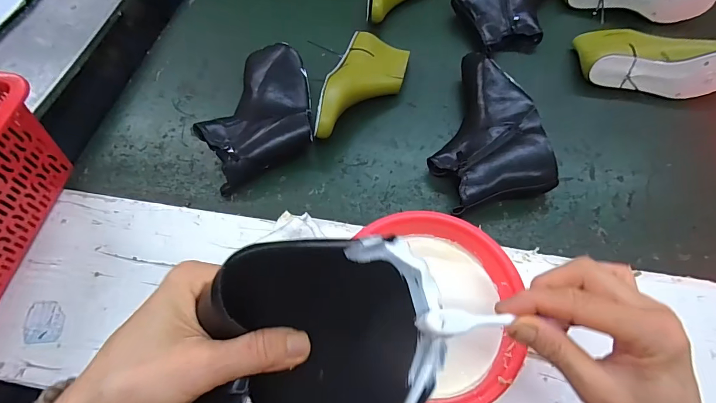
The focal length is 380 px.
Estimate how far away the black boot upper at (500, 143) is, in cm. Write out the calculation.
Edge pixels: (469, 52), (526, 195)
True size ≈ 22.4 cm
Size in pixels = √((526 − 469)² + (195 − 52)²) = 154 px
Distance = focal length × true size / size in pixels = 380 × 22.4 / 154 = 55.3 cm
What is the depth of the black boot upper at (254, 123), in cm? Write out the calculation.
Edge pixels: (196, 136), (306, 71)
True size ≈ 20.1 cm
Size in pixels = √((306 − 196)² + (136 − 71)²) = 128 px
Distance = focal length × true size / size in pixels = 380 × 20.1 / 128 = 59.7 cm
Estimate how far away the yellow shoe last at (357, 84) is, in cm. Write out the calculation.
Edge pixels: (372, 33), (321, 139)
True size ≈ 18.5 cm
Size in pixels = √((372 − 321)² + (139 − 33)²) = 118 px
Distance = focal length × true size / size in pixels = 380 × 18.5 / 118 = 59.6 cm
